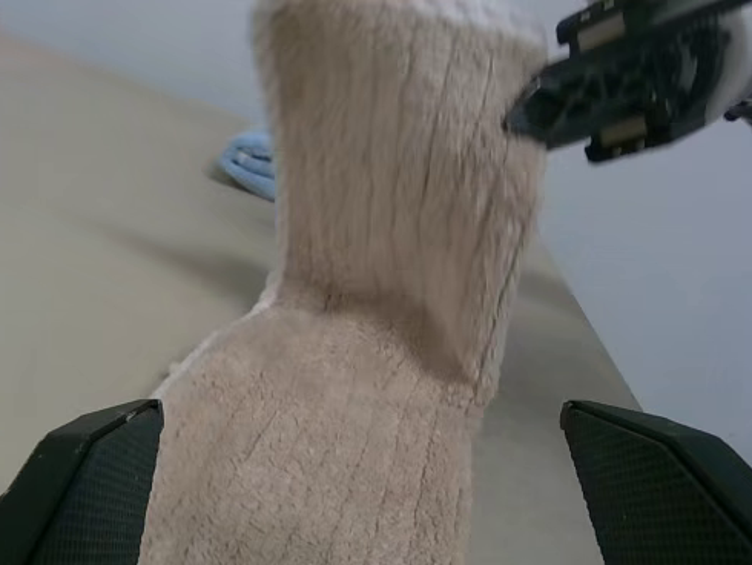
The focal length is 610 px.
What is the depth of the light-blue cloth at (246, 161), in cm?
45.2
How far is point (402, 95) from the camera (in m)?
0.228
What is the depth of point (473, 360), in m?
0.262
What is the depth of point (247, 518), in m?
0.165
